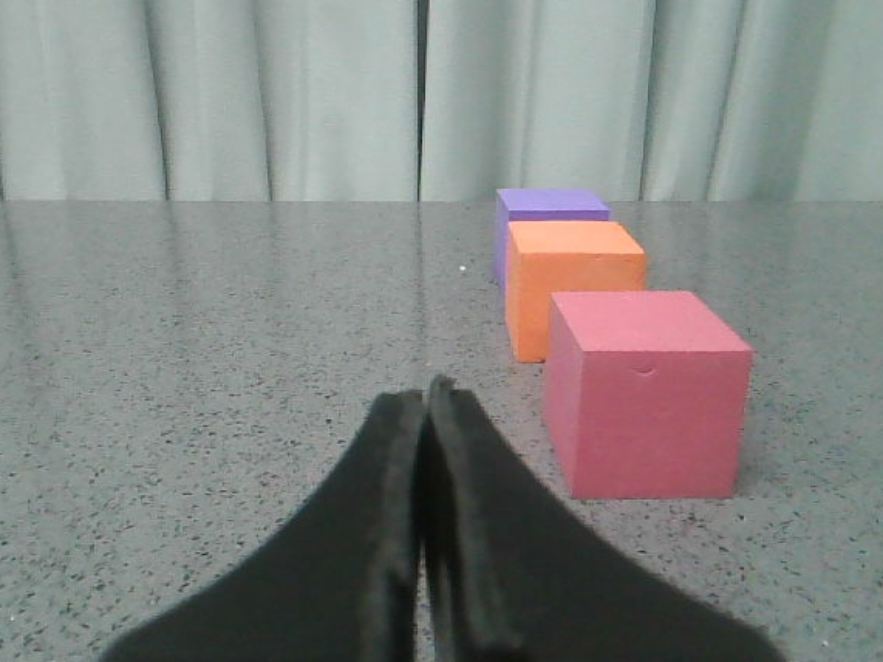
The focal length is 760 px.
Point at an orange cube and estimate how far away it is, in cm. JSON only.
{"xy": [554, 254], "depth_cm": 37.4}
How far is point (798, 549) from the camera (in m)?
0.254
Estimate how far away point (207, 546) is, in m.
0.257
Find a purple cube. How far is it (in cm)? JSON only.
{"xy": [517, 203], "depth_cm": 47.0}
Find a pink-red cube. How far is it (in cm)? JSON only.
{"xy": [647, 370], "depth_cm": 26.5}
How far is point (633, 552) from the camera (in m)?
0.253
